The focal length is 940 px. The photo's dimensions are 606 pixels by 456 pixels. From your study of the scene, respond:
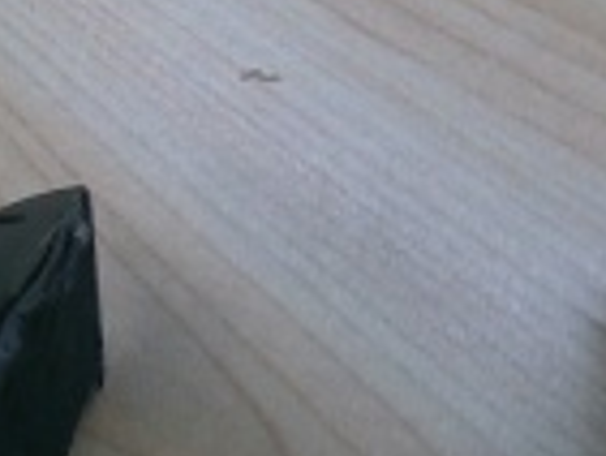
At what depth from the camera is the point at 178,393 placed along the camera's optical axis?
10.7cm

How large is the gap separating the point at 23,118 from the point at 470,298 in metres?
0.062

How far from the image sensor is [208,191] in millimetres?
119

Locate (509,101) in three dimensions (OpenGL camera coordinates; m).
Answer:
(0.028, 0.017, -0.125)

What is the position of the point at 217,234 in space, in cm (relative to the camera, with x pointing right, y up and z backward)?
(-1.1, -0.1, -11.6)

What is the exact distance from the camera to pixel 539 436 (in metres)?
0.105

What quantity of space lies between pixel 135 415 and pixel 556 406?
0.156 ft

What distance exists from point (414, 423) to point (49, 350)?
0.151ft

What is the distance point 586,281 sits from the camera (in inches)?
4.47

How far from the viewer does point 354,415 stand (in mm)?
106

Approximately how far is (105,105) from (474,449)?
0.064 m

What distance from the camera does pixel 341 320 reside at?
0.365ft

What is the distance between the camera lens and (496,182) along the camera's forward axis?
0.392 feet

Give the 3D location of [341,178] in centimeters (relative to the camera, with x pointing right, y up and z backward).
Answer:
(0.5, 0.6, -12.0)

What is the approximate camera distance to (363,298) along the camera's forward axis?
112mm

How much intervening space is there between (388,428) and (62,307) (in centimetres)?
4.3

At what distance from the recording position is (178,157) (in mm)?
121
